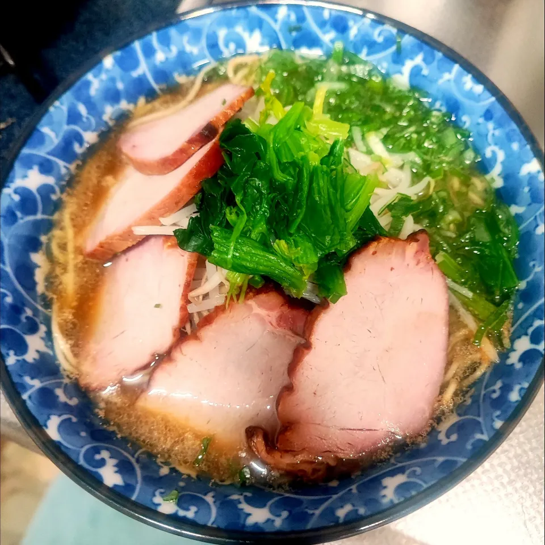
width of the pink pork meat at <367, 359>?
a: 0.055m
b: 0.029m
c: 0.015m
a: 0.055m
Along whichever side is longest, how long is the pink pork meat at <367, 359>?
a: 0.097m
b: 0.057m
a: 0.097m
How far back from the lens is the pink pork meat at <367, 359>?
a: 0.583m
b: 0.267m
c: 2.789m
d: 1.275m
b: 0.267m
